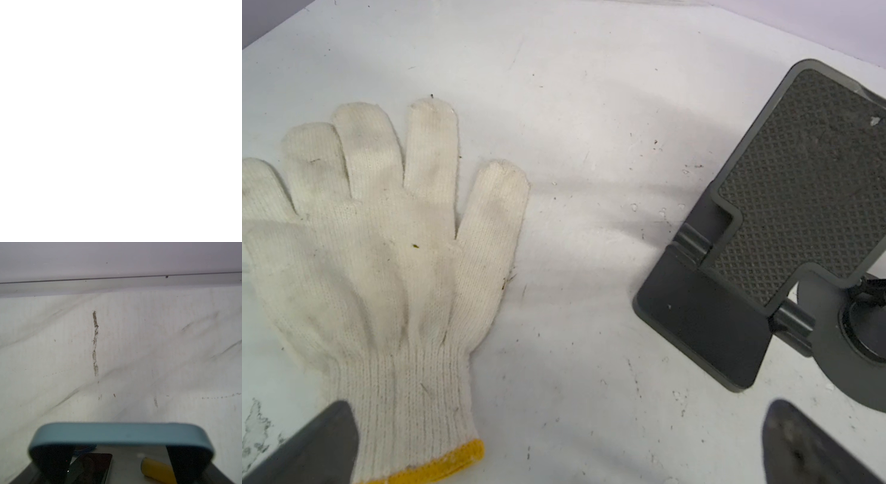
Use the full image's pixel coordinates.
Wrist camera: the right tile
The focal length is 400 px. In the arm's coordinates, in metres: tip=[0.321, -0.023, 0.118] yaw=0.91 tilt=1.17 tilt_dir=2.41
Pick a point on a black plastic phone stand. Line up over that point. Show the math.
Black plastic phone stand: at (824, 192)
Spot straight below the gripper: (527, 481)
Offset right in the image: about 0.109 m
Offset up in the image: about 0.085 m
Image right, in the arm's axes = (cos(yaw), sin(yaw)) = (cos(0.91), sin(0.91)) = (0.614, 0.790)
Image up, in the arm's axes = (-sin(yaw), cos(yaw)) = (-0.790, 0.614)
Move = offset right * image right + offset up * image up = 0.109 * (0.614, 0.790) + 0.085 * (-0.790, 0.614) = (0.000, 0.138) m
Target = tip + move = (0.321, -0.023) + (0.000, 0.138) = (0.321, 0.115) m
Distance to move = sqrt(0.000^2 + 0.138^2) = 0.138 m
Lined up already (within 0.02 m)? 0.138 >= 0.02, so no
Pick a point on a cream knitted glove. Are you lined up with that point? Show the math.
Cream knitted glove: at (377, 241)
Spot straight below the gripper: (527, 481)
Offset right in the image: about -0.086 m
Offset up in the image: about 0.096 m
Image right, in the arm's axes = (cos(yaw), sin(yaw)) = (cos(0.91), sin(0.91)) = (0.614, 0.790)
Image up, in the arm's axes = (-sin(yaw), cos(yaw)) = (-0.790, 0.614)
Move = offset right * image right + offset up * image up = -0.086 * (0.614, 0.790) + 0.096 * (-0.790, 0.614) = (-0.129, -0.009) m
Target = tip + move = (0.321, -0.023) + (-0.129, -0.009) = (0.192, -0.032) m
Distance to move = sqrt((-0.129)^2 + (-0.009)^2) = 0.129 m
Lined up (within 0.02 m)? 0.129 >= 0.02, so no
